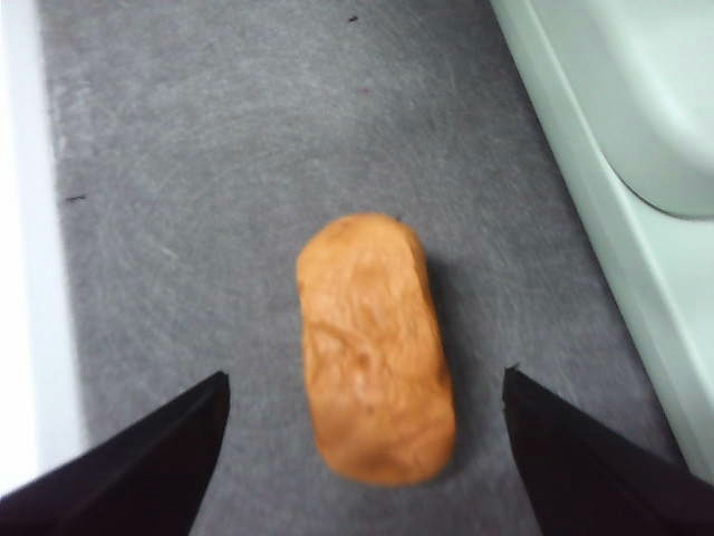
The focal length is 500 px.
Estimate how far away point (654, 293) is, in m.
0.162
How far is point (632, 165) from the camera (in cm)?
16.2
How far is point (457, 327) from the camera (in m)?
0.210
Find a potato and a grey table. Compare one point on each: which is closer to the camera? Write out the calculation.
Potato: at (374, 347), depth ≈ 16.6 cm
Grey table: at (202, 168), depth ≈ 23.2 cm
Compare the depths: 16.6 < 23.2
Closer to the camera: potato
